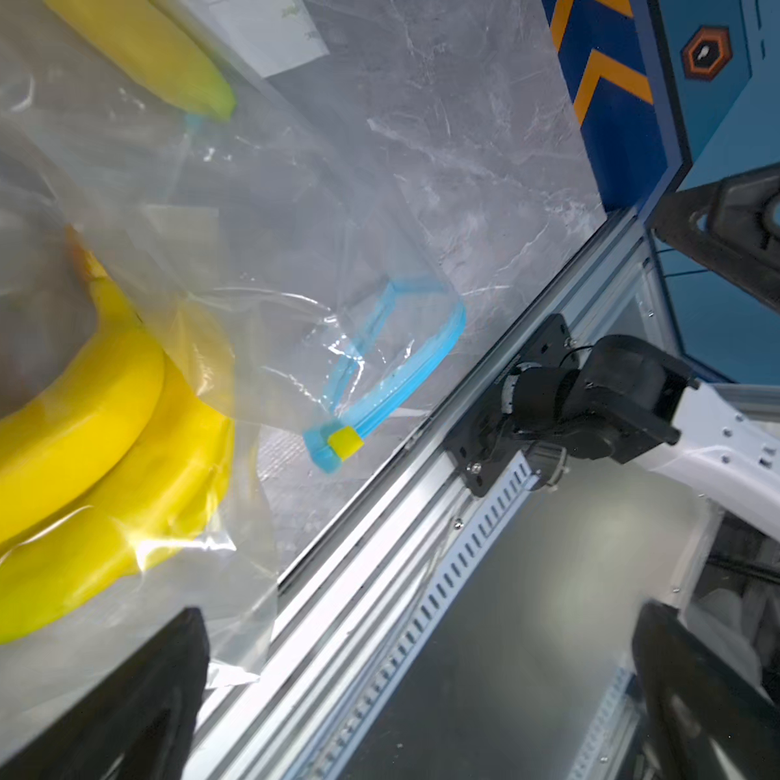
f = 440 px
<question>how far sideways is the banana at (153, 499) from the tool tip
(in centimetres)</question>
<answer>left 11.0 centimetres</answer>
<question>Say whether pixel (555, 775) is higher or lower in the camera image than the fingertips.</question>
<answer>lower</answer>
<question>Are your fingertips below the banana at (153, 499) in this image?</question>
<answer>yes</answer>
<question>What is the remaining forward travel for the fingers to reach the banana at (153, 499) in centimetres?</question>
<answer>7.6 centimetres</answer>
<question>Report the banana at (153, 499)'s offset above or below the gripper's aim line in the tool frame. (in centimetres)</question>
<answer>down 3.2 centimetres</answer>
